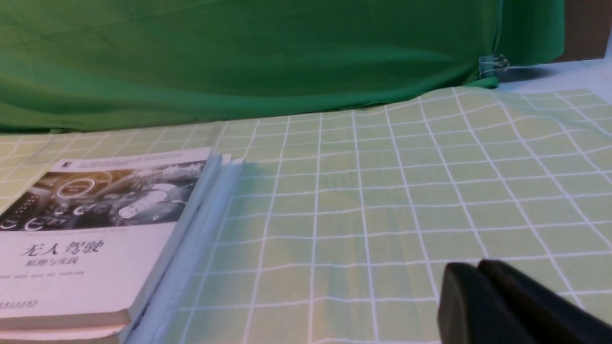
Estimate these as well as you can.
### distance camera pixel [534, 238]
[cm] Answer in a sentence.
Pixel [534, 238] is at a depth of 33.8 centimeters.

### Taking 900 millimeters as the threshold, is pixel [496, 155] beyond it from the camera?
No.

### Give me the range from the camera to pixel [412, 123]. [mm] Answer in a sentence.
Pixel [412, 123] is at a depth of 529 millimeters.

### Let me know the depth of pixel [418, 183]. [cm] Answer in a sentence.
Looking through the camera, pixel [418, 183] is about 42.2 centimeters away.

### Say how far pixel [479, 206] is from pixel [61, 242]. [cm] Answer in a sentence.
A string stretched from pixel [479, 206] to pixel [61, 242] would measure 34.6 centimeters.

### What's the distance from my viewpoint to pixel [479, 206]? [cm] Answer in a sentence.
The distance from the camera to pixel [479, 206] is 38.0 centimeters.

